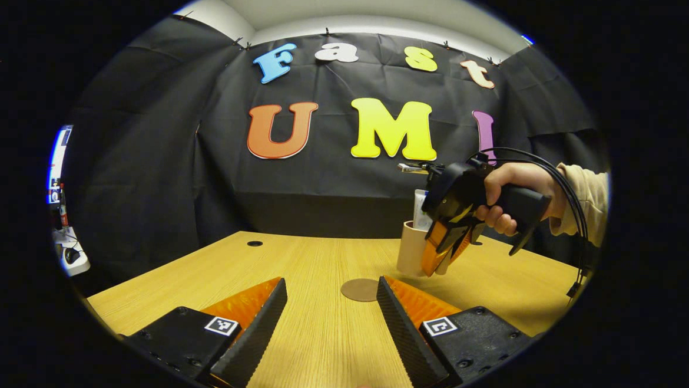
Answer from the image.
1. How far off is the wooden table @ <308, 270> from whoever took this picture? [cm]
about 40.0 centimetres
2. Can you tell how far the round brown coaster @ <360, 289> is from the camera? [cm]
about 32.0 centimetres
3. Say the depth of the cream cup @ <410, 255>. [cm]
about 29.3 centimetres
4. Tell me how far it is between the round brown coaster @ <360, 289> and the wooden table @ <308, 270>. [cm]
about 14.0 centimetres
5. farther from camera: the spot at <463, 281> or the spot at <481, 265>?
the spot at <481, 265>
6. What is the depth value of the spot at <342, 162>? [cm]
about 69.3 centimetres
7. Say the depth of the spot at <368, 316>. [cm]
about 23.4 centimetres
